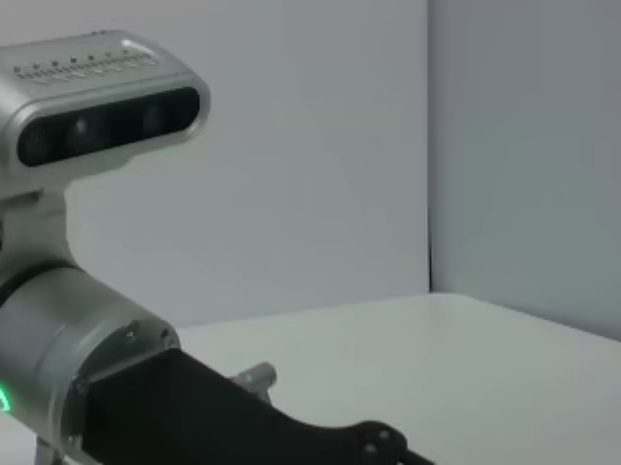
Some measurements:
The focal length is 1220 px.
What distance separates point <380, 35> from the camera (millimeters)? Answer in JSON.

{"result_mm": 949}

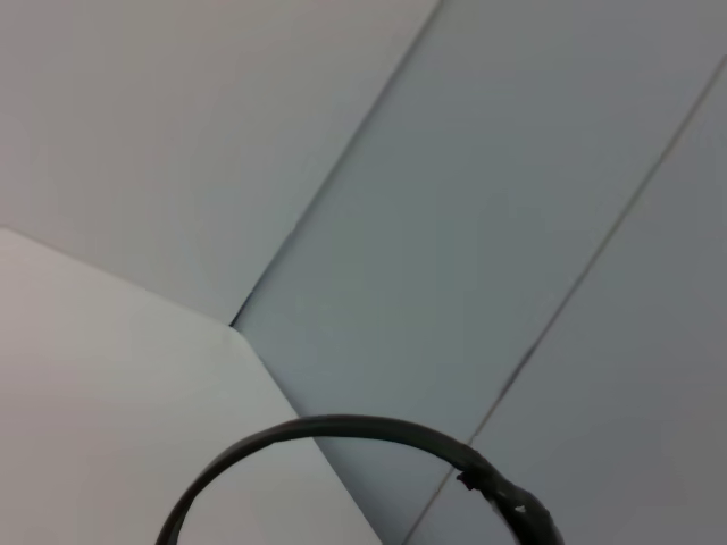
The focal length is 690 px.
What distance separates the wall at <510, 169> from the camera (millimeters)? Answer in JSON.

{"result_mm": 658}

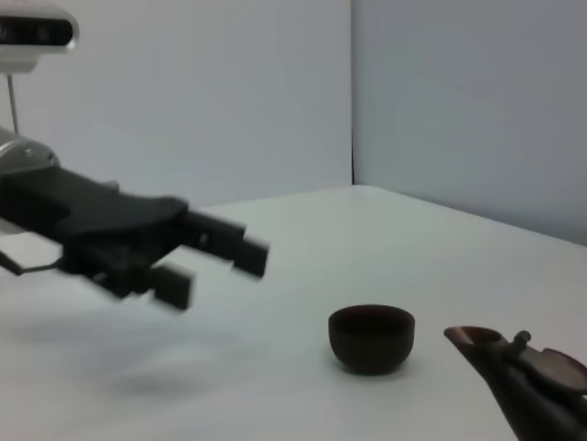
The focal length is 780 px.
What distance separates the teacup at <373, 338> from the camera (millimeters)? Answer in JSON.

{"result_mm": 446}

